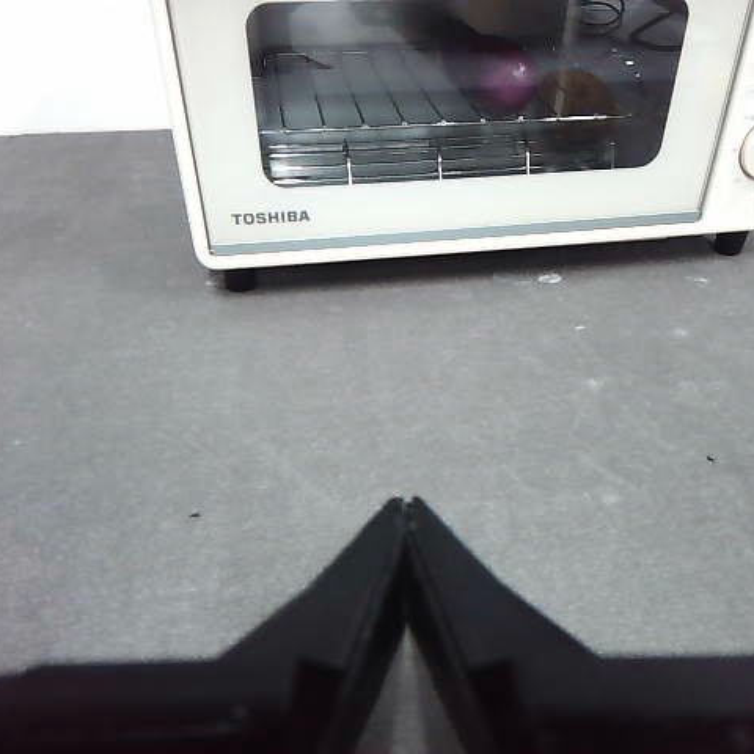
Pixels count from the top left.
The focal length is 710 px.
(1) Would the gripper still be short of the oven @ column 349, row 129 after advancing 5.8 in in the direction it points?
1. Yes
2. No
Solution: 1.
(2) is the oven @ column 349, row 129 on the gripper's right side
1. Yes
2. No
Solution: 2.
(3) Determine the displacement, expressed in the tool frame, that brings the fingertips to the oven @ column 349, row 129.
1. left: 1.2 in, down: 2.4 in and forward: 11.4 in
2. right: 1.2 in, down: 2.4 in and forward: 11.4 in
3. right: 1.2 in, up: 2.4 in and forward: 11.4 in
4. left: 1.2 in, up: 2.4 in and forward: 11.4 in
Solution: 4.
